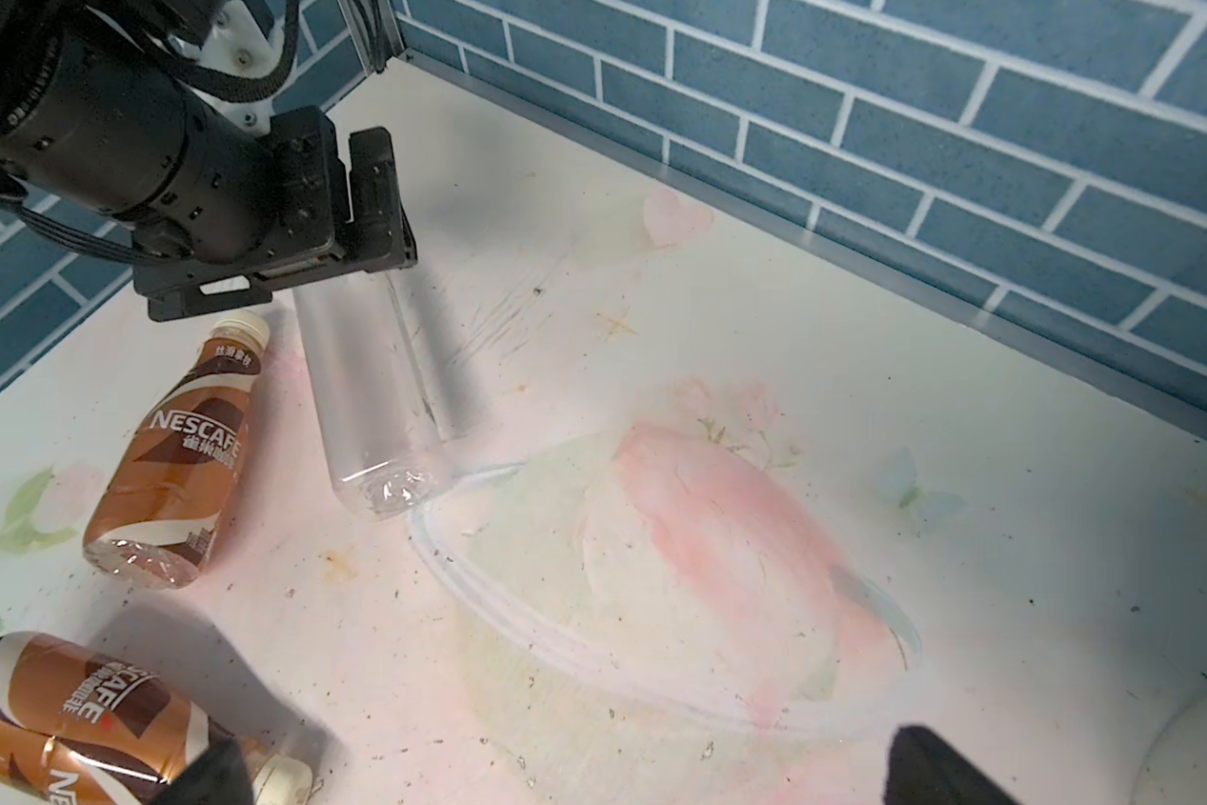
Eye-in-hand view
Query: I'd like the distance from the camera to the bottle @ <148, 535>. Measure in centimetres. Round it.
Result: 33
